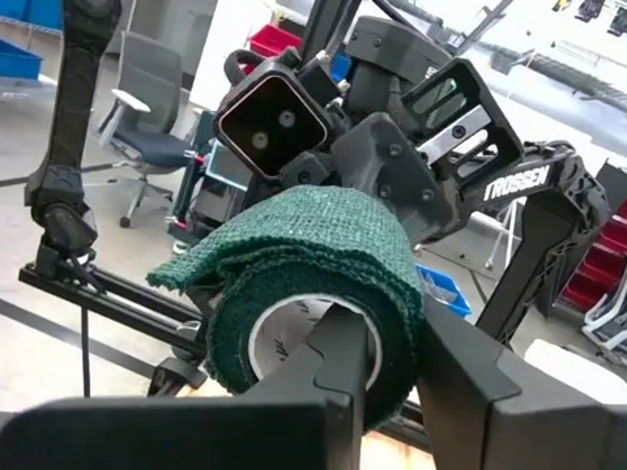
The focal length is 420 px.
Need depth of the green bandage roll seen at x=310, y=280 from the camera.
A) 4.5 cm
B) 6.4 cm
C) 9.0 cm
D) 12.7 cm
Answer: C
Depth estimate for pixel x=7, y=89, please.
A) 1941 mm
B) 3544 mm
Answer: B
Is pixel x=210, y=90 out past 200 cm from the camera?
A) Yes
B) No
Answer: A
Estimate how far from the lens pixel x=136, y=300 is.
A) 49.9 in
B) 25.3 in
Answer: B
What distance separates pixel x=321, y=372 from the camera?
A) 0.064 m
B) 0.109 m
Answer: A
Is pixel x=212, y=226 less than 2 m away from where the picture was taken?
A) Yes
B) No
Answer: B
